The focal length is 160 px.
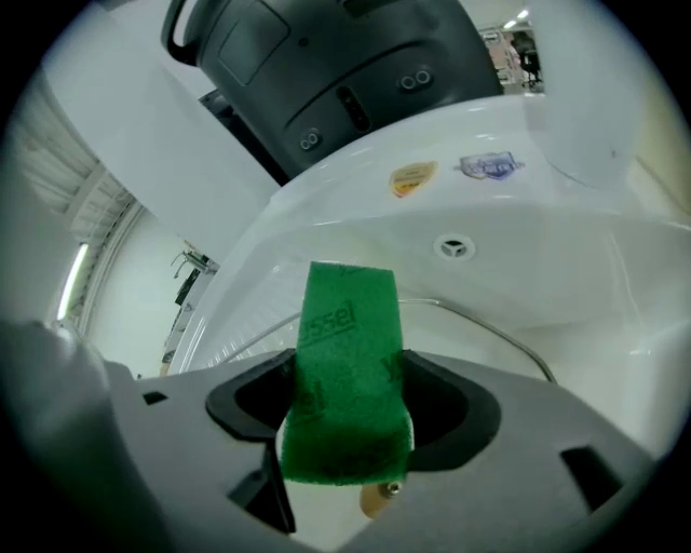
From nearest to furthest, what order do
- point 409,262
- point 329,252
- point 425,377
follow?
point 425,377
point 409,262
point 329,252

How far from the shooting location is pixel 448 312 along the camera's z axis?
154 millimetres

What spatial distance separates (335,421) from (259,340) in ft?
0.477

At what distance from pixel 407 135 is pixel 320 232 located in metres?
0.129

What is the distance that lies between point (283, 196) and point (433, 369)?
339mm

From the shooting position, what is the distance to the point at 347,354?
0.088 meters

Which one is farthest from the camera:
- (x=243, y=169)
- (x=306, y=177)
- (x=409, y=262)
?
(x=243, y=169)

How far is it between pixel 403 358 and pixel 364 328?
2.9 cm

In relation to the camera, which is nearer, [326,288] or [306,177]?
[326,288]

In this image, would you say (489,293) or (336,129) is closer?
(489,293)

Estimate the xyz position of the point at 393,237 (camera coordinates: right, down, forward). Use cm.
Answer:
(3.5, -2.7, 11.9)

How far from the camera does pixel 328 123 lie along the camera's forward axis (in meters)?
0.249

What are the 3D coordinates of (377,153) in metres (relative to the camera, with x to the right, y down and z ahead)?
(0.031, -0.121, 0.143)

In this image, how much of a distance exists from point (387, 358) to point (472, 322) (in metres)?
0.116

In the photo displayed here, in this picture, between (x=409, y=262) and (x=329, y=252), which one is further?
(x=329, y=252)

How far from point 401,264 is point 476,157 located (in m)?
0.100

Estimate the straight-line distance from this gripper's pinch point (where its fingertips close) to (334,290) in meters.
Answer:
0.041

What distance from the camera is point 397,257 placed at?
0.435 feet

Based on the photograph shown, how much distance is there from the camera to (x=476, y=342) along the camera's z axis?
13.5 cm

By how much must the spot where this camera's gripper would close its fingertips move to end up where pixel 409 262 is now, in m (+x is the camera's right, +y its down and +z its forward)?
(0.059, -0.061, 0.023)

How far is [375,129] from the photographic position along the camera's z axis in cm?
23.8

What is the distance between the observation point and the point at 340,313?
0.330 ft

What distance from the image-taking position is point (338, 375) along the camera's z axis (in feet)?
0.264

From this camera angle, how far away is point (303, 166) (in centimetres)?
35.3

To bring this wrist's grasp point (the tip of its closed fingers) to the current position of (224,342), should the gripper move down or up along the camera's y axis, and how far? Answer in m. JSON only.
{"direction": "down", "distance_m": 0.053}

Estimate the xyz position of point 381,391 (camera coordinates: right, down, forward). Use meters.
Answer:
(0.019, 0.065, 0.076)

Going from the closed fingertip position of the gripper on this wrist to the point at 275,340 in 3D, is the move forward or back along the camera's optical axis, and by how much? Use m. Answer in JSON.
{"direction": "forward", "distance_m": 0.057}
